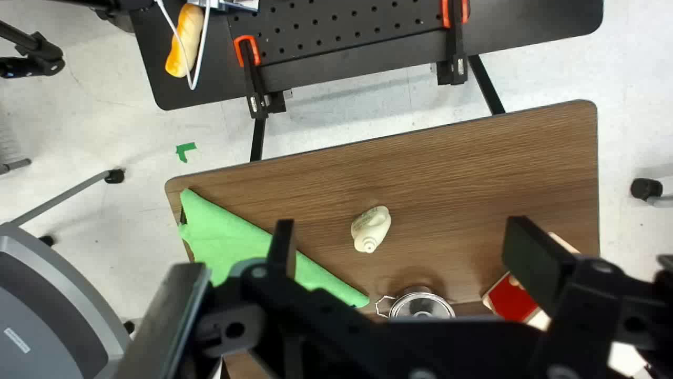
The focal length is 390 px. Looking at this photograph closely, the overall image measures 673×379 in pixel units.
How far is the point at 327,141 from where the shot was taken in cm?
131.5

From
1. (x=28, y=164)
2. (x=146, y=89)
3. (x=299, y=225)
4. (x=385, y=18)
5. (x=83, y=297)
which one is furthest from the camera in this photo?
(x=28, y=164)

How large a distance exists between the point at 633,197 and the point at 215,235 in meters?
1.309

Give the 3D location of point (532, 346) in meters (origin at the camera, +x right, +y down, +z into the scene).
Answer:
(0.043, 0.034, 0.085)

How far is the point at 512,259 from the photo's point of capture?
155 mm

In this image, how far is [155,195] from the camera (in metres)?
1.500

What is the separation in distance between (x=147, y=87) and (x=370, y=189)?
3.669 feet

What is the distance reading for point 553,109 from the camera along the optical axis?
509 mm

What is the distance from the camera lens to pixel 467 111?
1222 mm

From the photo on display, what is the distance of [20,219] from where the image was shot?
3.772ft

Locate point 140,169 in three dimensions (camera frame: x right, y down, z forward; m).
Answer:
(-0.747, -0.080, 1.471)

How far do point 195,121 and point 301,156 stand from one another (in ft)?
3.090

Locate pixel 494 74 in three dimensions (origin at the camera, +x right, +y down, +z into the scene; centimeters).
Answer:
(47.9, -35.3, 117.3)

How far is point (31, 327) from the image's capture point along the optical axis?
95.5cm

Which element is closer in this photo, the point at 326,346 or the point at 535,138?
the point at 326,346

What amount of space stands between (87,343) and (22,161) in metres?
0.872

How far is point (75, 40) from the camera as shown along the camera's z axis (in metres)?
1.326

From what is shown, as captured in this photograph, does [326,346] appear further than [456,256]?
No

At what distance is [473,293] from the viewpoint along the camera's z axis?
23.95 inches

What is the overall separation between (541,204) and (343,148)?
295 millimetres

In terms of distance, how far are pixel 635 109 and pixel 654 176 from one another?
23.2cm

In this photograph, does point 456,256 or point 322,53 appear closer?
point 322,53

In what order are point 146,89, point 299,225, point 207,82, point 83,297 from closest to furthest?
point 207,82 → point 299,225 → point 83,297 → point 146,89
